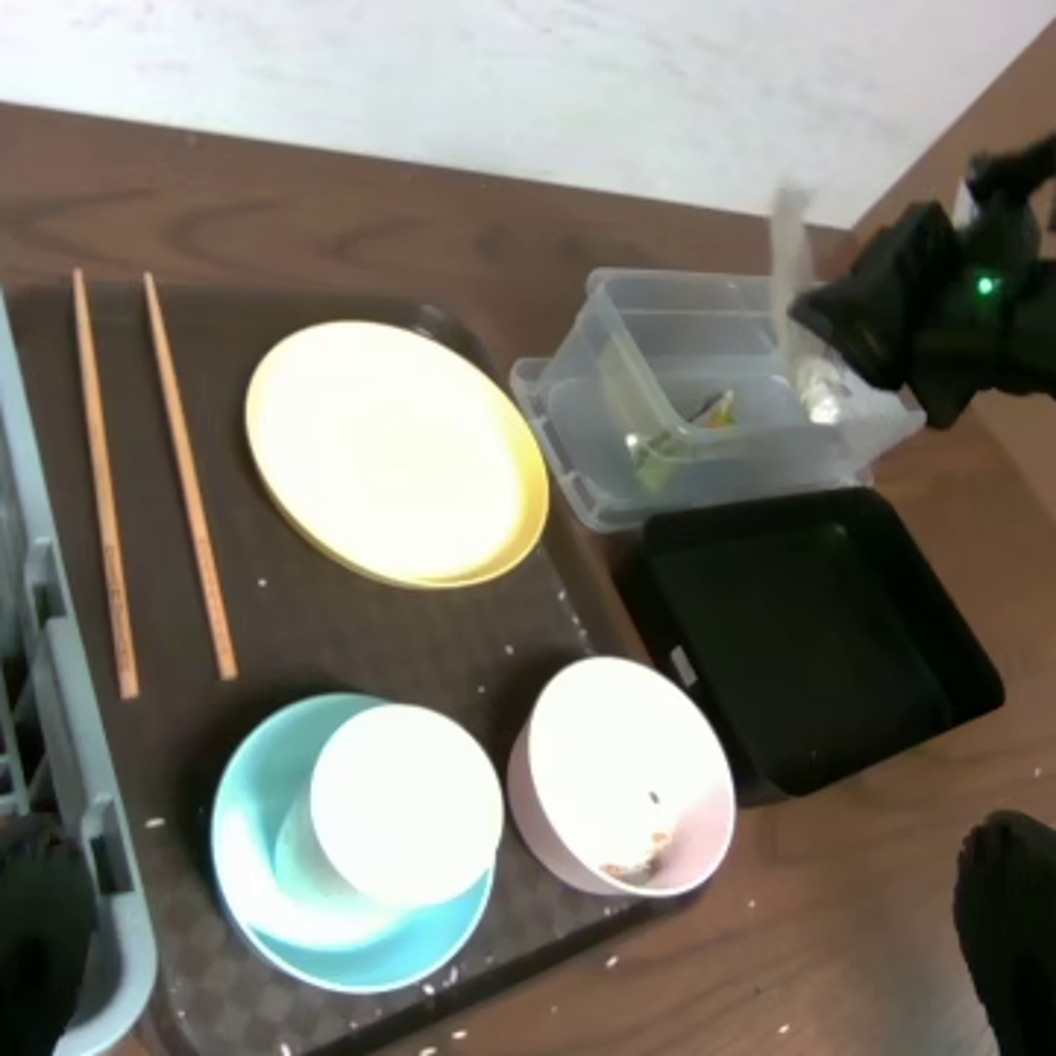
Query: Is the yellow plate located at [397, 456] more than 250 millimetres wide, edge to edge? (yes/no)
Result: No.
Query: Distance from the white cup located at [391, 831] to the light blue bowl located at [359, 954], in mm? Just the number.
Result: 81
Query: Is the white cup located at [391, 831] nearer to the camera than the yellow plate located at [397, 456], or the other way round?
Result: white cup
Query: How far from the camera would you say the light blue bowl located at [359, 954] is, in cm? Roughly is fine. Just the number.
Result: 39
